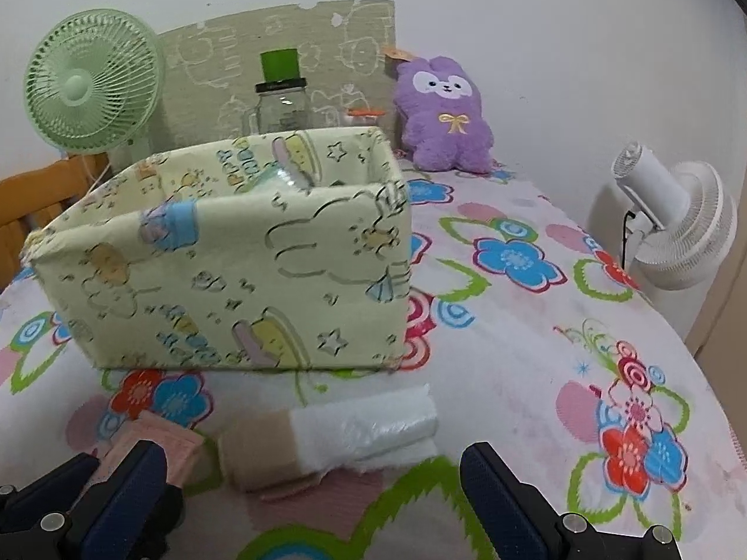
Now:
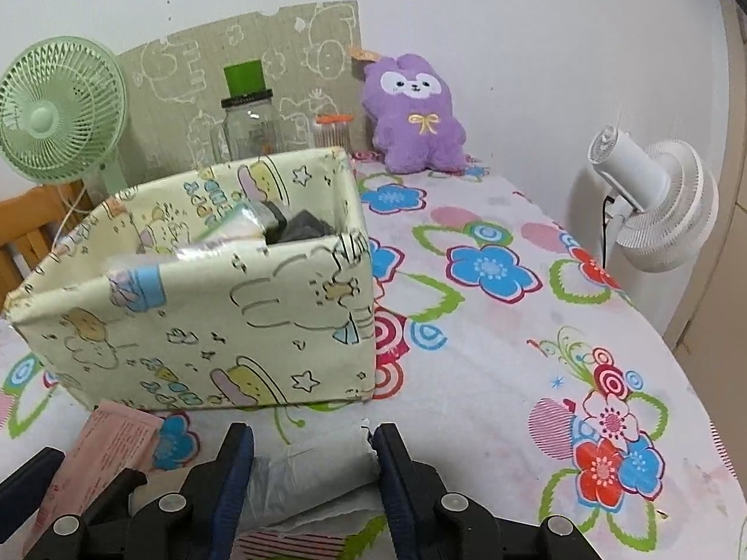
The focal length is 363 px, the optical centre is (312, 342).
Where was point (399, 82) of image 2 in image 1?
[431, 82]
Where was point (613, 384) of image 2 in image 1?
[636, 376]
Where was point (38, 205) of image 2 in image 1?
[62, 177]
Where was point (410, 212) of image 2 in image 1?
[438, 205]
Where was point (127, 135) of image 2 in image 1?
[157, 114]
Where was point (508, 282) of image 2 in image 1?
[534, 273]
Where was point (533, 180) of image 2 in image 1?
[556, 192]
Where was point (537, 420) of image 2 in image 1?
[564, 402]
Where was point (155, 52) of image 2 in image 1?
[191, 36]
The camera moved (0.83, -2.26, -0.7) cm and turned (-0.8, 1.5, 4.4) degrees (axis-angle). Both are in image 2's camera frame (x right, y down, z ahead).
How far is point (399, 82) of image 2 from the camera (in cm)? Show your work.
Same point in image 1: (431, 82)
Lens distortion: too large to triangulate
Depth by eye ≈ 40.8 cm
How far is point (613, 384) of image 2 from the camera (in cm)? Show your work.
Same point in image 1: (636, 376)
Lens distortion: too large to triangulate
Depth by eye ≈ 16.6 cm
